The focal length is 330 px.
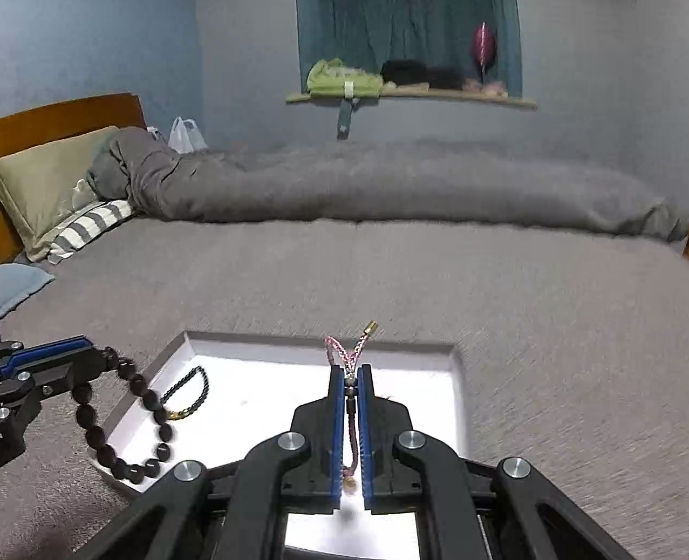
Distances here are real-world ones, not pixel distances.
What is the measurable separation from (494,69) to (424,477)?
2.741m

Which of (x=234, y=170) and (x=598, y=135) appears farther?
(x=598, y=135)

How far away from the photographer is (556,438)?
0.211m

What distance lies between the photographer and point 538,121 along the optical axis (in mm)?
1702

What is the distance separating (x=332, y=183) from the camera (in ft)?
2.289

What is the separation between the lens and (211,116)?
2046 mm

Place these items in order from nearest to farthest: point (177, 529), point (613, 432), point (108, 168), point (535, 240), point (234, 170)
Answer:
point (177, 529), point (613, 432), point (535, 240), point (234, 170), point (108, 168)

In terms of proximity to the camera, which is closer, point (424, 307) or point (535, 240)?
point (424, 307)

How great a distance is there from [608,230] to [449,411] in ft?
2.049

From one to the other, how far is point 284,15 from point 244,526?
2.438m

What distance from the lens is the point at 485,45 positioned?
1.851m

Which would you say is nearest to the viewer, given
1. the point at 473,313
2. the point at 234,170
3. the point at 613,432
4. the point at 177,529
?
the point at 177,529

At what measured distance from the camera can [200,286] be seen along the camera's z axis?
1.647 feet

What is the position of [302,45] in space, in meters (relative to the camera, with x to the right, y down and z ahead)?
(-0.273, -1.545, 1.768)

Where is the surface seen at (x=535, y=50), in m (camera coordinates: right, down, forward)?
(1.200, -1.477, 1.469)

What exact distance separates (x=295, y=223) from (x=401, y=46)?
7.461 ft

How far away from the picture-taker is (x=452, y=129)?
1.866 meters

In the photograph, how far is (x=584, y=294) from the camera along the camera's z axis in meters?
0.387

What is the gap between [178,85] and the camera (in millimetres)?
1691

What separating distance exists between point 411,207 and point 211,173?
1.795 feet

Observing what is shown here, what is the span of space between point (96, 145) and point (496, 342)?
1.368 meters

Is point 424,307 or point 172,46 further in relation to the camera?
point 172,46

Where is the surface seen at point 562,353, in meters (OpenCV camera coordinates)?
(0.237, 0.077, 0.298)
